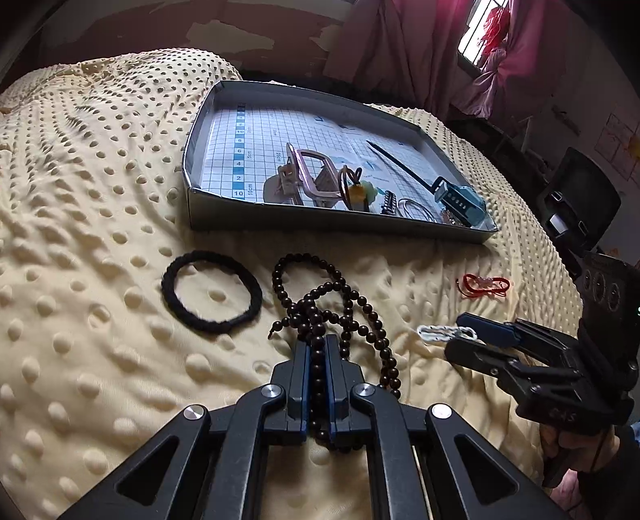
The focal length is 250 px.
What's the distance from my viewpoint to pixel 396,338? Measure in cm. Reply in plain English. I'd estimate 13.6 centimeters.
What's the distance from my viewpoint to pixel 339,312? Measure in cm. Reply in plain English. I'd estimate 14.4 centimeters.
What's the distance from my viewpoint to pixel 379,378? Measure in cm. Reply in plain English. I'd estimate 11.8 centimeters.
